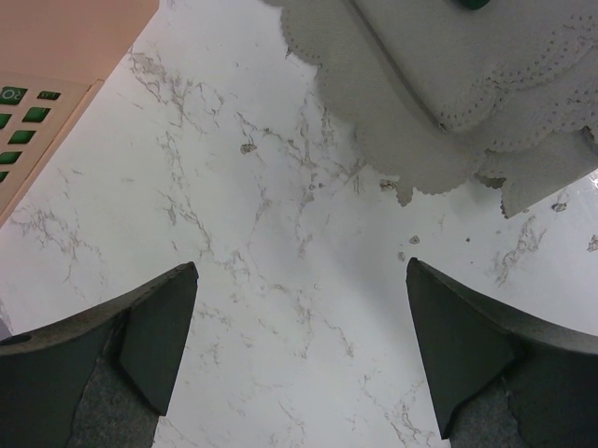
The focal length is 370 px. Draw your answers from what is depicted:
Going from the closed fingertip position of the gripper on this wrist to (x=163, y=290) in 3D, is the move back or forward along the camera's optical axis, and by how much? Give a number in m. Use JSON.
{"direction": "back", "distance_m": 0.035}

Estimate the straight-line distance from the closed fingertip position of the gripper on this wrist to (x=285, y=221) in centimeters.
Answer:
7.7

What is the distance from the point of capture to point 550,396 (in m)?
0.062

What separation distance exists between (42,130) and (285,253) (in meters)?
0.181

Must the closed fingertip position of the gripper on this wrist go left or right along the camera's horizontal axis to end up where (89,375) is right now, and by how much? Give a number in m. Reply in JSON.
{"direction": "left", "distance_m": 0.043}

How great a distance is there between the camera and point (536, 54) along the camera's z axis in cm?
15.8

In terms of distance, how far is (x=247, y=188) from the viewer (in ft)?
0.738

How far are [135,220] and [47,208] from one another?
0.269 feet

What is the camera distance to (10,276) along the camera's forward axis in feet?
1.009

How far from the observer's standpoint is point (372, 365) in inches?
8.93

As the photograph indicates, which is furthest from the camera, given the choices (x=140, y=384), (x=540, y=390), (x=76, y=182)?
(x=76, y=182)

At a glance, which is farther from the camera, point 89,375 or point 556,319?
point 556,319

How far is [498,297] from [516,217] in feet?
0.144

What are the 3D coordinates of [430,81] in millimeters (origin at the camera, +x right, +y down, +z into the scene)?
(58, -67, 168)

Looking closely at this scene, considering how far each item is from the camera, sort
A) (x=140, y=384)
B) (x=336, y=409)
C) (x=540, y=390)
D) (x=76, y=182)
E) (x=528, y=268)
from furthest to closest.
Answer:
(x=76, y=182) → (x=336, y=409) → (x=528, y=268) → (x=140, y=384) → (x=540, y=390)

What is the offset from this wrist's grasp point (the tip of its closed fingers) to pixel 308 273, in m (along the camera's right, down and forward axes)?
(0.005, 0.011, 0.076)

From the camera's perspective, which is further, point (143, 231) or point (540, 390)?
point (143, 231)

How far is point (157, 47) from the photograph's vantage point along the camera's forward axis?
0.727 feet

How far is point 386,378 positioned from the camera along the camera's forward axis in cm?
22.6

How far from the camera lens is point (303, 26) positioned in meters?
0.192

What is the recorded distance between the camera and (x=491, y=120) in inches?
6.53

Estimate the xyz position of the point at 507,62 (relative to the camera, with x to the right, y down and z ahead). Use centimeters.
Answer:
(9.1, -7.3, 16.1)

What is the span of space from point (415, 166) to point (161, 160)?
6.31 inches

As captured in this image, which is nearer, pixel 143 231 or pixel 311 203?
pixel 311 203

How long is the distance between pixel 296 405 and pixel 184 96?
0.708ft

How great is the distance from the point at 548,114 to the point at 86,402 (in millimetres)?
193

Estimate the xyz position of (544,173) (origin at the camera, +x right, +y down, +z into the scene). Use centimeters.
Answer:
(10.8, -2.3, 16.2)
